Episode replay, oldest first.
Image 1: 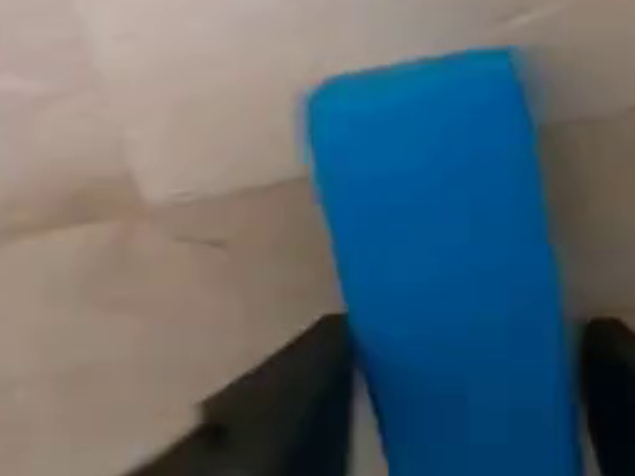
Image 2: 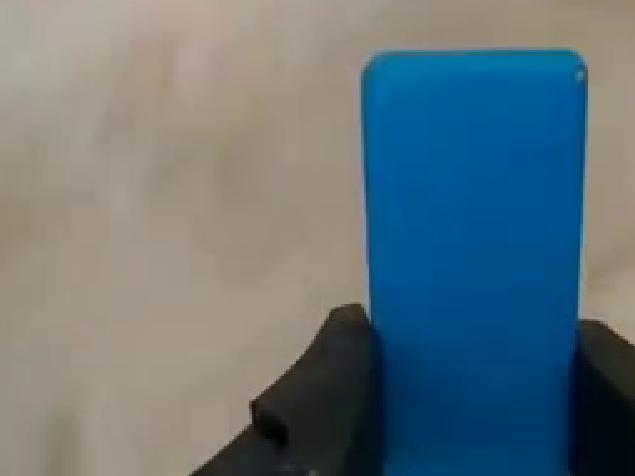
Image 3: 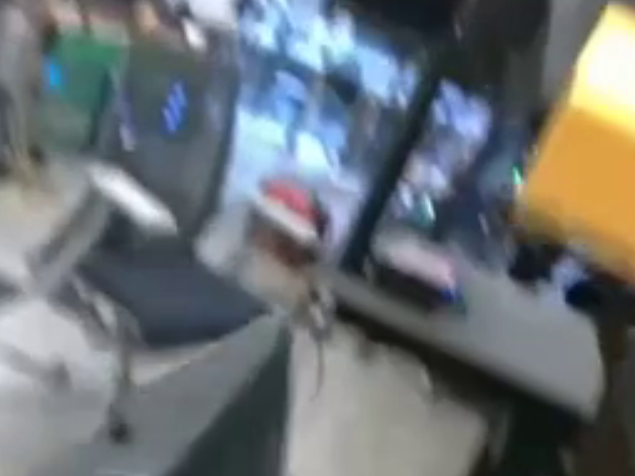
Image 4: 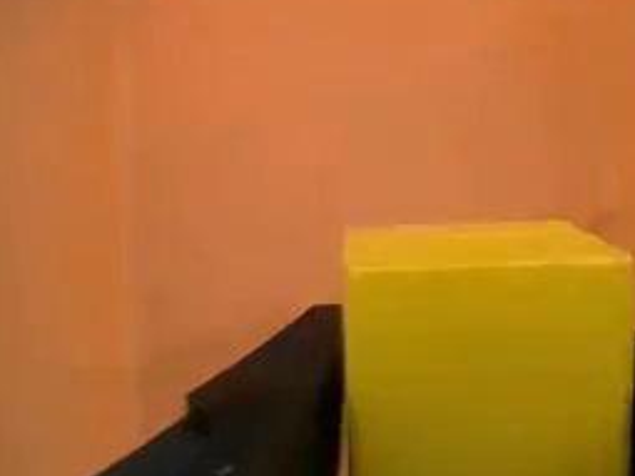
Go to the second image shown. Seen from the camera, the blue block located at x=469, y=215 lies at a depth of 9.0 centimetres.
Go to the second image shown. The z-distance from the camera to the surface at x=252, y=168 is 22.6 centimetres.
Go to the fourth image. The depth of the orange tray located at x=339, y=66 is 19.1 centimetres.
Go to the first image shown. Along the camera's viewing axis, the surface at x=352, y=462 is 11.0 centimetres out.
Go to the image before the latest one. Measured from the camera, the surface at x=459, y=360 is 107.7 centimetres away.
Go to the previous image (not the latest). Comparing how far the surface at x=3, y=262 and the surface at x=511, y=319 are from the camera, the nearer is the surface at x=511, y=319.
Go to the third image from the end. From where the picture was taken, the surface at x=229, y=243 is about 23.5 centimetres away.
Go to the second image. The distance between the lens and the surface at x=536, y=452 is 9.6 centimetres.
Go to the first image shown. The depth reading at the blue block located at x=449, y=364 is 8.9 centimetres.
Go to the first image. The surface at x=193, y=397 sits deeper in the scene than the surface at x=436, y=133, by 3.2 centimetres.
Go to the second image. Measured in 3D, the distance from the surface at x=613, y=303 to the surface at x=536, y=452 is 14.7 centimetres.
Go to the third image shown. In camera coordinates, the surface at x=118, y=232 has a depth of 205.7 centimetres.
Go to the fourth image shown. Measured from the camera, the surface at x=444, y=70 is 18.8 centimetres away.
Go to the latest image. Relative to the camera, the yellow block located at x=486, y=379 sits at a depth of 8.3 centimetres.
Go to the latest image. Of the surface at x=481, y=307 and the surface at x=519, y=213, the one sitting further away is the surface at x=519, y=213.
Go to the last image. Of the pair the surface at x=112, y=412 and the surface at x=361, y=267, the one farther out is the surface at x=112, y=412.
